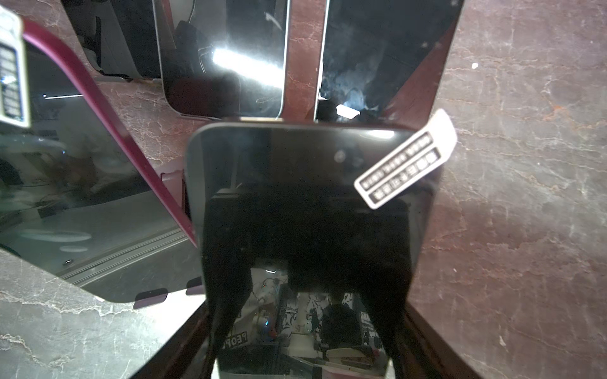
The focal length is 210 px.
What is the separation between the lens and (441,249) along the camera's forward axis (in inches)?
7.39

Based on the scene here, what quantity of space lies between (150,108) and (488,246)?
329 millimetres

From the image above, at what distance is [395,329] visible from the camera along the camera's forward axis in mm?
79

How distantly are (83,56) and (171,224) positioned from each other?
8.63 inches

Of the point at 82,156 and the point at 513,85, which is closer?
the point at 82,156

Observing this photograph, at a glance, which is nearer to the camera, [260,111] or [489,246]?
[260,111]

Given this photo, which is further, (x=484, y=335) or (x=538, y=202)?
(x=538, y=202)

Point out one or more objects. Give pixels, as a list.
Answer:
- phone (296,196)

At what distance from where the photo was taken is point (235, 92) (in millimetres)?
121

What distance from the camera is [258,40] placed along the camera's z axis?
111 mm

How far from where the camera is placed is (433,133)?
0.183ft

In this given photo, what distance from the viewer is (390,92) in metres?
0.122

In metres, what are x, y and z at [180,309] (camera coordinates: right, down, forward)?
(-0.094, 0.092, 0.167)

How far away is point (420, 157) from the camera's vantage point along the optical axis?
0.058 meters

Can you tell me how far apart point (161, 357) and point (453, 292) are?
0.696 ft

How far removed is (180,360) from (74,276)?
0.098m

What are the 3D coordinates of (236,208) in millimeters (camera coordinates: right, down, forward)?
(-19, 7, 65)

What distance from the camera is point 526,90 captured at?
22.4cm
